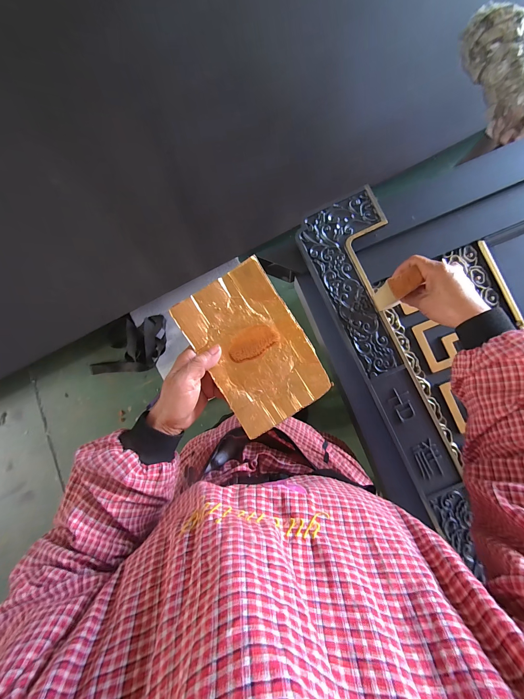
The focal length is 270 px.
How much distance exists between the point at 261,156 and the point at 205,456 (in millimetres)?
1107

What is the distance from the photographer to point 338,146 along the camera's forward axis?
107.6 cm

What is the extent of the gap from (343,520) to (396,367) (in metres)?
0.27

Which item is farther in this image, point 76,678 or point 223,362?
point 223,362

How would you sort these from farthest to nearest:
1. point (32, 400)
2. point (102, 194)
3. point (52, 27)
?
point (32, 400)
point (102, 194)
point (52, 27)

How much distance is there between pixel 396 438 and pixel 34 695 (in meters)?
0.44

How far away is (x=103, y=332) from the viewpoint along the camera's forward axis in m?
1.26

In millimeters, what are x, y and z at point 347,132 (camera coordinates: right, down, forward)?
(326, -833, 1050)

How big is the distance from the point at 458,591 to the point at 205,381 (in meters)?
0.28

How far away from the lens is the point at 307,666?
4.93 inches

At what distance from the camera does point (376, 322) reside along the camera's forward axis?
440mm

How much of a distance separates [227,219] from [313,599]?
1216 mm

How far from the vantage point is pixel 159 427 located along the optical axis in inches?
11.11

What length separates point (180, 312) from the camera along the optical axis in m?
0.29

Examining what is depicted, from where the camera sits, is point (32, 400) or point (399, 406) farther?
point (32, 400)

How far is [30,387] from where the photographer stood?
4.004 feet

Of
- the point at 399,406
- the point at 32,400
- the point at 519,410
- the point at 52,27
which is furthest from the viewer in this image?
the point at 32,400

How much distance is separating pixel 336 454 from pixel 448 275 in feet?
0.97

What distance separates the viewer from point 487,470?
280 mm

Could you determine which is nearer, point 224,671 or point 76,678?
point 224,671

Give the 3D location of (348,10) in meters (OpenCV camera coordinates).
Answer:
(0.270, -1.053, 0.852)

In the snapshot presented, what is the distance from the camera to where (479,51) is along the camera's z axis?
1.905 ft

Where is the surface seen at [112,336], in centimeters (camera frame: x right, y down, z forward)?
(-68.3, -5.9, 125.6)
